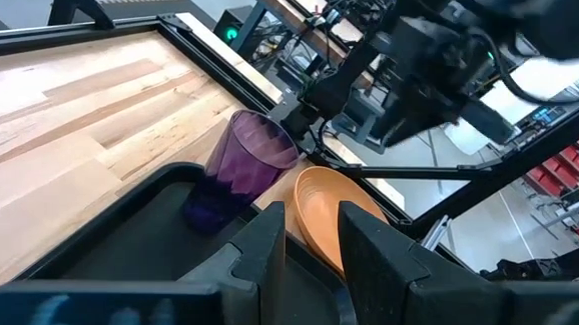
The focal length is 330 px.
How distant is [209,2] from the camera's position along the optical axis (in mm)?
3357

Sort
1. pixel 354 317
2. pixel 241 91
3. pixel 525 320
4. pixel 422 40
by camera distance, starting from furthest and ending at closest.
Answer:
pixel 241 91
pixel 354 317
pixel 422 40
pixel 525 320

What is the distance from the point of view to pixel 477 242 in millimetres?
3269

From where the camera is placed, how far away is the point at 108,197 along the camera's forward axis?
38.3cm

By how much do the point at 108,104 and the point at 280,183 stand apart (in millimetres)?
312

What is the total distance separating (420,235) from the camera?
2.394ft

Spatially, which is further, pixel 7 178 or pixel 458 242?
pixel 458 242

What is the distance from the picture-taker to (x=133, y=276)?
341mm

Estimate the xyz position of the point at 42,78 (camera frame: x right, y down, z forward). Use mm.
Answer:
(-337, -115, 433)

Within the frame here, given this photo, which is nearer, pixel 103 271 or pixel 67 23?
pixel 103 271

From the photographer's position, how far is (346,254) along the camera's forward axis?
96 millimetres

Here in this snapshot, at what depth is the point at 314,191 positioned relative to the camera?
647mm

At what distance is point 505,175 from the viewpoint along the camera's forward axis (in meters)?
0.624

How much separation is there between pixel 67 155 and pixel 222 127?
27.4 cm

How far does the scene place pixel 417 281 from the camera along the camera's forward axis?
5.9 centimetres

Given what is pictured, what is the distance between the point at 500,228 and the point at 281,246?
4702 mm

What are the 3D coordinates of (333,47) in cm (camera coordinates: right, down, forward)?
(21.6, -57.2, 160.6)

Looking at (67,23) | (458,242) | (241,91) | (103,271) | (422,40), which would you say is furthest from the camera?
(458,242)

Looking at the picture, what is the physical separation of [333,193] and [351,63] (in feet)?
0.857

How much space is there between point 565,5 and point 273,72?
254.3 cm

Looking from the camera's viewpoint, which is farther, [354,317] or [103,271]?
[354,317]

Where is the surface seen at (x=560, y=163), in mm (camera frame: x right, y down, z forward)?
(4259, 15, 5096)

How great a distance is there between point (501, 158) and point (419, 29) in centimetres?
45.7
